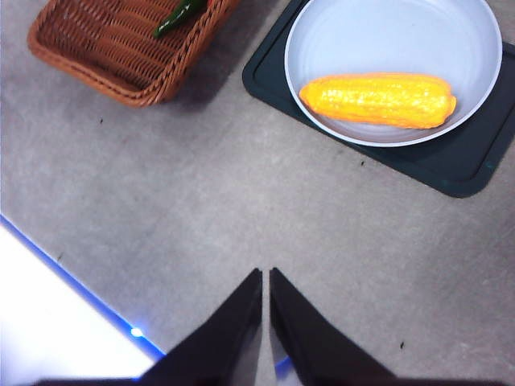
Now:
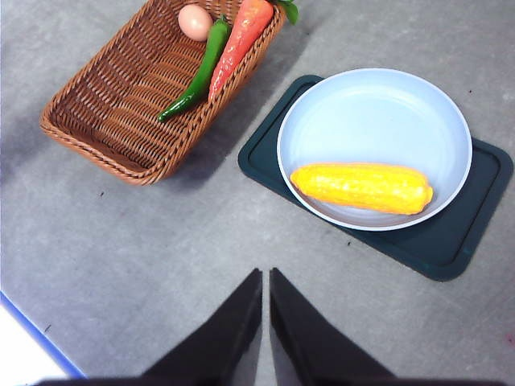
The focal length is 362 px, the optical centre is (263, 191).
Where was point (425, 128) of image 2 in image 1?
[450, 32]
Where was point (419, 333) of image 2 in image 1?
[435, 250]
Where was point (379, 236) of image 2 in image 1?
[395, 153]
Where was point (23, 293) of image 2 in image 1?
[33, 224]
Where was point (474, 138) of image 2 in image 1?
[505, 43]
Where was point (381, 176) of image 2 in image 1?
[401, 86]
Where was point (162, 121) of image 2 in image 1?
[158, 38]
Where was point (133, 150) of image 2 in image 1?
[130, 71]
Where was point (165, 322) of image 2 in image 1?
[176, 246]
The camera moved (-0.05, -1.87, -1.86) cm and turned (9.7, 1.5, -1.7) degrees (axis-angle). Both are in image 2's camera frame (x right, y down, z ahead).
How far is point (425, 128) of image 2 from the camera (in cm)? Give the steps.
In image 1: (450, 32)
Lens distortion: small
With the camera's turn undone = (450, 32) rotated by (-9.7, -1.5, 1.7) degrees = (432, 107)
Disparity in y = 107 - 128 = -21 px
Pixels from centre = 107 - 191 = -84 px
Depth = (focal length * move down - pixels from centre * move ahead) / disparity = (362 * (-1.87) - (-84) * (-1.86)) / (-21) = (-676.94 - 156.24) / (-21) = -833.18 / (-21) = 39.7 cm
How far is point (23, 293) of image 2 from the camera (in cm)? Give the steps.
In image 1: (33, 224)
Lens distortion: small
With the camera's turn undone = (33, 224) rotated by (-9.7, -1.5, 1.7) degrees = (11, 281)
Disparity in x = 11 - 23 = -12 px
Pixels from centre = 11 - 263 = -252 px
Depth = (focal length * move right - pixels from centre * move ahead) / disparity = (362 * (-0.05) - (-252) * (-1.86)) / (-12) = (-18.1 - 468.72) / (-12) = -486.82 / (-12) = 40.6 cm
